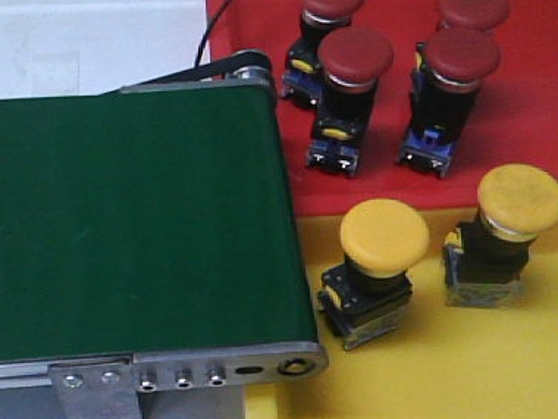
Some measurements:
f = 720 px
Query: Sharing only one half of the picture, right or left, which half would mostly show the yellow button seen at (383, 234)?
Result: right
Query: Which side of the photo is the yellow button seen at (383, 234) on, left or right?
Result: right
